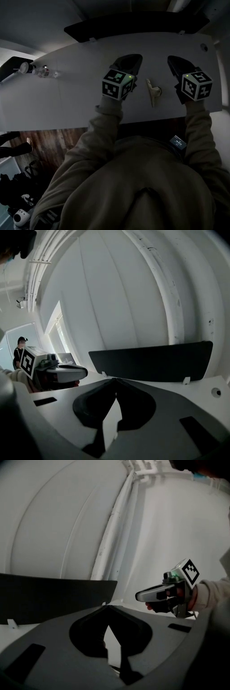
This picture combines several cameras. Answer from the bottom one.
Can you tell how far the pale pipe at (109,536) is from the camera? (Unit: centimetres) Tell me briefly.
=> Estimated at 44.0 cm.
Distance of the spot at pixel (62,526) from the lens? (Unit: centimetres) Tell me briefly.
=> Roughly 25.0 cm from the viewpoint.
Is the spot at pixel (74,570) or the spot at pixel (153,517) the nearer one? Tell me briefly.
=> It's the spot at pixel (74,570).
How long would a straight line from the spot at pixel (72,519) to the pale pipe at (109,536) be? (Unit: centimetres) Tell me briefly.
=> approx 26.3 cm
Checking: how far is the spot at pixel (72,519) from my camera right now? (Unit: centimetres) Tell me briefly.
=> 27.5 cm.
